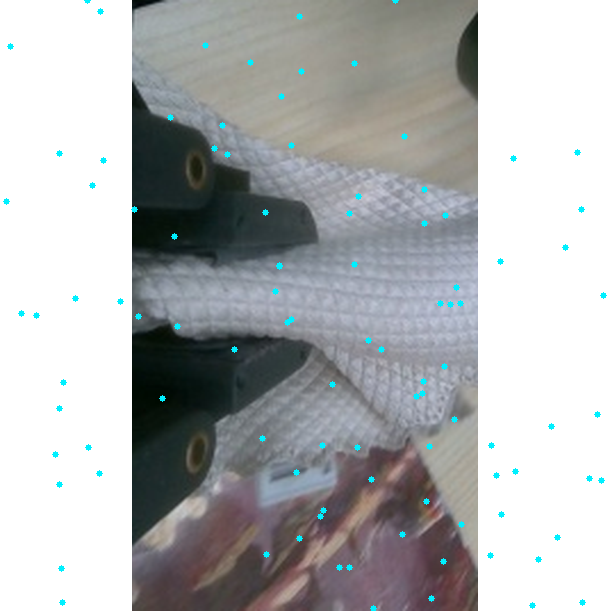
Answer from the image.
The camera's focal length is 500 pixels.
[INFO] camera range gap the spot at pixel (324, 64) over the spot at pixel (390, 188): 2.6 centimeters
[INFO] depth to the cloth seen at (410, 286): 8.6 centimeters
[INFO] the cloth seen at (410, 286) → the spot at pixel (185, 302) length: 3.8 centimeters
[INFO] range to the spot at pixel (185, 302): 7.3 centimeters
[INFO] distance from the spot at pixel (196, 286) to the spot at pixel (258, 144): 3.5 centimeters
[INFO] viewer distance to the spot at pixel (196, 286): 7.4 centimeters
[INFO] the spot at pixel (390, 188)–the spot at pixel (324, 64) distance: 5.0 centimeters
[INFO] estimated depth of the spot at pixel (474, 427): 15.3 centimeters
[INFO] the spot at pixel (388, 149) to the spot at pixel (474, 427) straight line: 8.6 centimeters
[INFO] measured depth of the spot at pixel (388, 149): 13.7 centimeters
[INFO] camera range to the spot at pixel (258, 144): 9.3 centimeters
